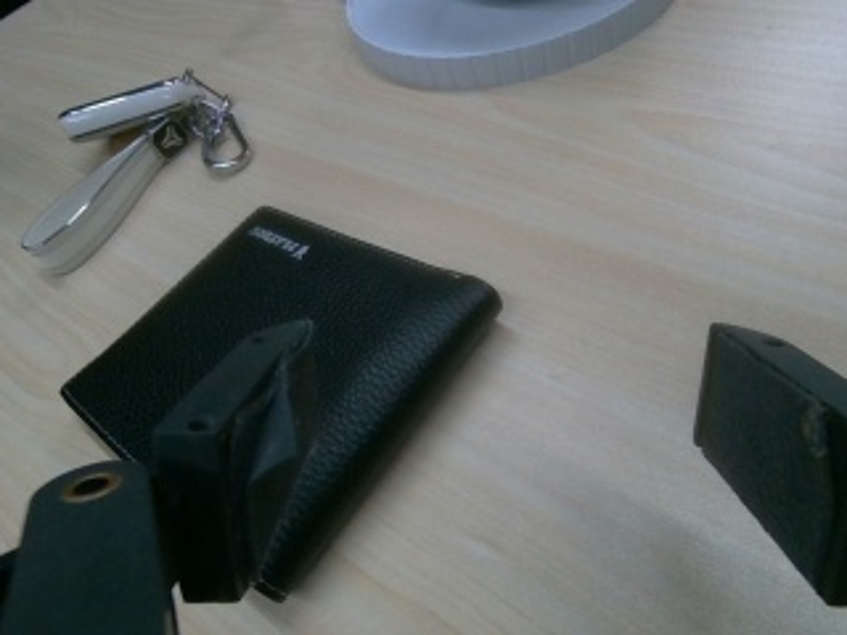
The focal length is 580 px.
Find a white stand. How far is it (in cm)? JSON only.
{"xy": [432, 43], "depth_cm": 25.2}
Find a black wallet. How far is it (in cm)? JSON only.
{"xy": [403, 313], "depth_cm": 17.0}
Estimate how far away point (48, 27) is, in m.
0.41
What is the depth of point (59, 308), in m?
0.24
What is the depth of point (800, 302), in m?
0.16
